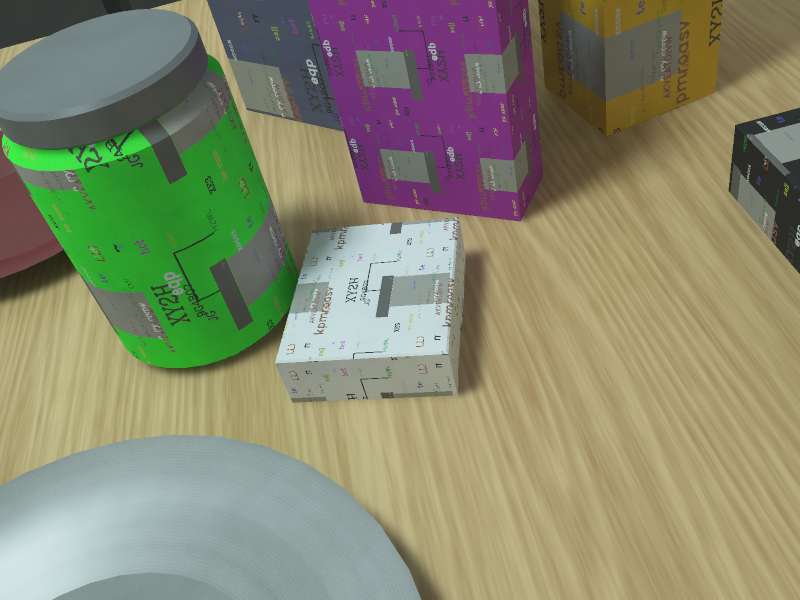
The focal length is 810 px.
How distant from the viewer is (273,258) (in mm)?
355

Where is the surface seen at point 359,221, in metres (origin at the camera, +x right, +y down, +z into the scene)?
(-0.021, -0.041, 0.420)

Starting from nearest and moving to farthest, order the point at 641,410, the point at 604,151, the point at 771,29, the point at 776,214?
the point at 641,410, the point at 776,214, the point at 604,151, the point at 771,29

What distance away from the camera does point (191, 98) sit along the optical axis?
0.298 meters

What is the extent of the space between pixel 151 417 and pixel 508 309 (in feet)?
0.528

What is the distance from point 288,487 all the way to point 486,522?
7.0cm

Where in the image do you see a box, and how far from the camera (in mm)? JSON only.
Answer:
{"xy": [376, 313], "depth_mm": 329}

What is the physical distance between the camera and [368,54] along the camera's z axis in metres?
0.362

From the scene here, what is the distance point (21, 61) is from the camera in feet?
1.029

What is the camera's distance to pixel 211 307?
1.107 feet

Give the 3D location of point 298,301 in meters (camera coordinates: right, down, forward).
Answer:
(-0.043, 0.001, 0.343)

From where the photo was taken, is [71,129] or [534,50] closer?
[71,129]

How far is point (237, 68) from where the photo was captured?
0.506 m

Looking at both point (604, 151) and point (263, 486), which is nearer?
point (263, 486)

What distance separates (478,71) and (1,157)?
345 millimetres

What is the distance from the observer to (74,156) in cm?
28.5

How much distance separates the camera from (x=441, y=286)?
0.333m

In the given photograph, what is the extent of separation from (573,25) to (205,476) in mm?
287
